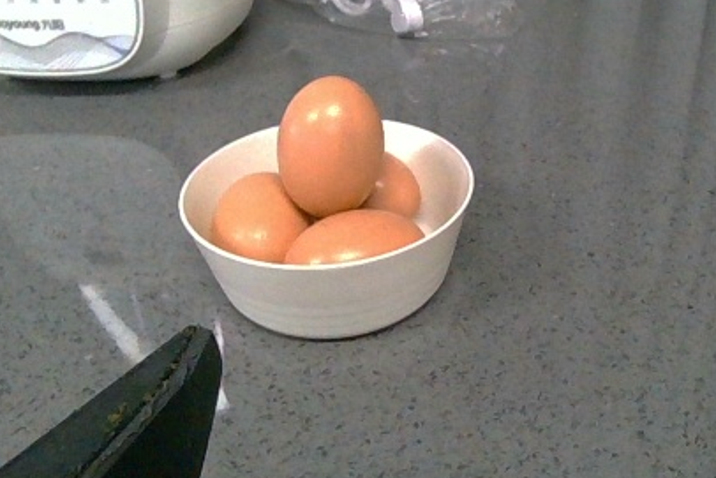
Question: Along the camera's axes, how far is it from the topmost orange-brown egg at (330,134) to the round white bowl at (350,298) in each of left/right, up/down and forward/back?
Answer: 0.9 centimeters right, then 5.9 centimeters down, then 1.3 centimeters back

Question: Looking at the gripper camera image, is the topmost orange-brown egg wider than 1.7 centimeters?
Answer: Yes

